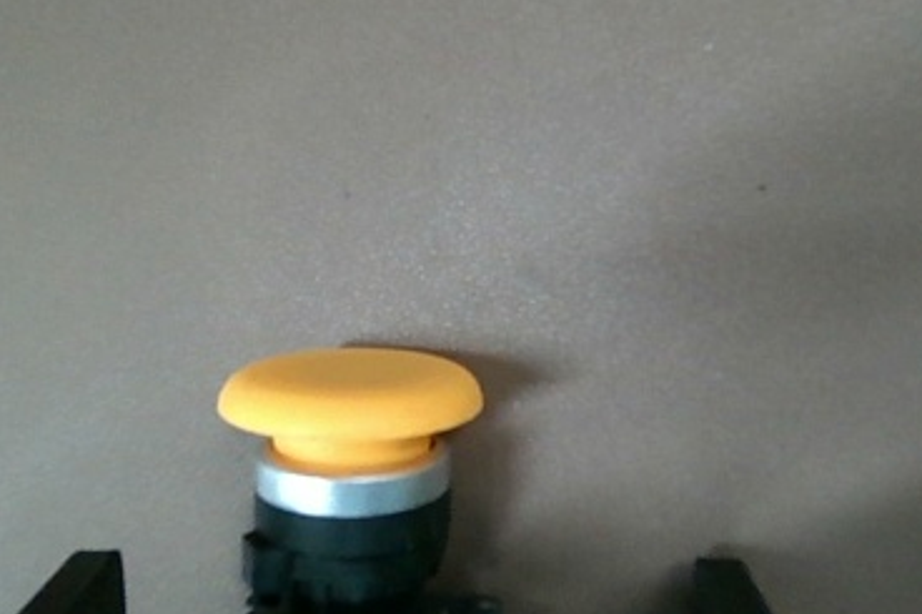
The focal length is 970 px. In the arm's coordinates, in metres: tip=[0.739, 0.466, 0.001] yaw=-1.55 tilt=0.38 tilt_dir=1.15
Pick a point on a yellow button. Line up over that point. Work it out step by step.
Yellow button: at (344, 585)
Going straight down, the gripper lands at: (418, 577)
Error right in the picture ≈ 0.001 m
Error up in the picture ≈ 0.008 m
Picture right, in the arm's axes = (cos(yaw), sin(yaw)) = (cos(-1.55), sin(-1.55)) = (0.021, -1.000)
Picture up, in the arm's axes = (-sin(yaw), cos(yaw)) = (1.000, 0.021)
Move = error right · picture right + error up · picture up = 0.001 · (0.021, -1.000) + 0.008 · (1.000, 0.021) = (0.008, -0.001) m
Target = tip + move = (0.739, 0.466) + (0.008, -0.001) = (0.747, 0.465) m
Length of the move = √(0.008² + (-0.001)²) = 0.008 m
Lined up before moving (within 0.02 m)? 0.008 < 0.02, so yes
